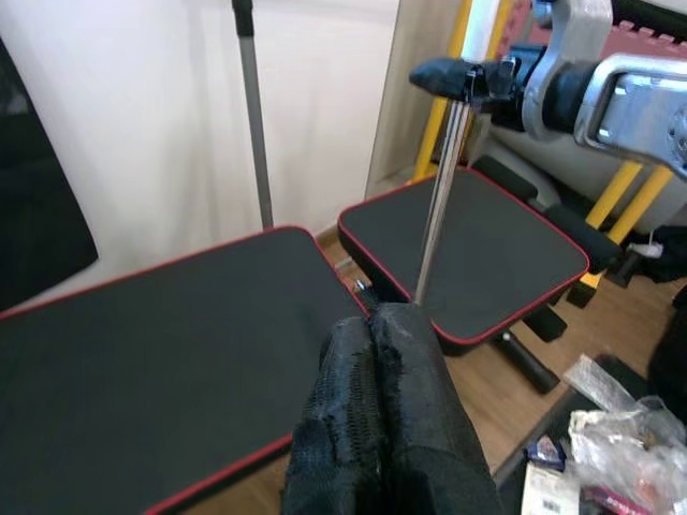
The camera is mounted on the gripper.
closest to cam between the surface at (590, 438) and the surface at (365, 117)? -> The surface at (590, 438) is nearer.
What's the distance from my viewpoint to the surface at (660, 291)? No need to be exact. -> Depth: 128 cm.
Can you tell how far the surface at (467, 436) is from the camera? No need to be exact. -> Looks like 6 cm.
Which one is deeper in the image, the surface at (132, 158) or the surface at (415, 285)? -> I'd go with the surface at (132, 158).
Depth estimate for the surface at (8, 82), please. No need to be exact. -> 49 cm.
